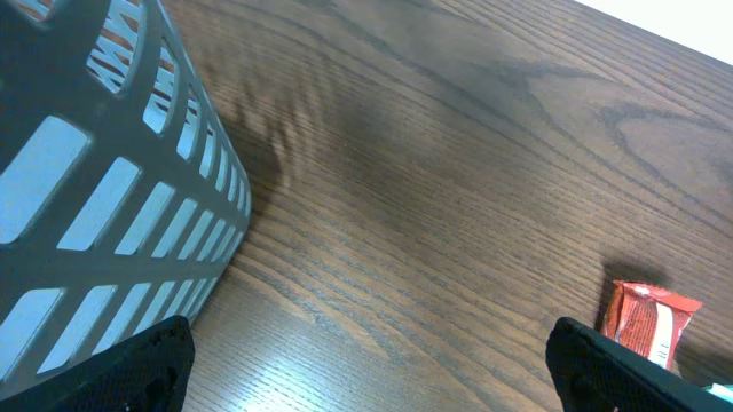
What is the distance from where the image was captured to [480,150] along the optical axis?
30.4 centimetres

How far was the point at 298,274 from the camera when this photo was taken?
277mm

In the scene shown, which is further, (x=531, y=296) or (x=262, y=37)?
(x=262, y=37)

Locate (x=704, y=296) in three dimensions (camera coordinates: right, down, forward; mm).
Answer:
(259, 70, 284)

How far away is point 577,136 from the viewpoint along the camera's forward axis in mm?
309

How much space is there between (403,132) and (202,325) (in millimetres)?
213

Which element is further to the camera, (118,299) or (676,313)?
(676,313)

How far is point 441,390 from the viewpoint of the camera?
0.264 m

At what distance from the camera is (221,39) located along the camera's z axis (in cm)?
31.8

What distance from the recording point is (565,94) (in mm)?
317

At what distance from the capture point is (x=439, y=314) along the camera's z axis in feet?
0.902

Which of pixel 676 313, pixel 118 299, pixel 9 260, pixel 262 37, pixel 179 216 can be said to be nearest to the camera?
pixel 9 260

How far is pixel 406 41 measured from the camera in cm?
32.3

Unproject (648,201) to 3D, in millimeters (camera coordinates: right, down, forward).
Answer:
(227, -4, 299)

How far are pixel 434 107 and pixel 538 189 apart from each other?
108mm

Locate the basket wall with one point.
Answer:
(103,172)

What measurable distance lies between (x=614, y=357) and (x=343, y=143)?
25.2 centimetres

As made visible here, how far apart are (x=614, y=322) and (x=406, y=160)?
18.9 centimetres

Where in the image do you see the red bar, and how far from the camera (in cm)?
(647,326), 24.3 cm
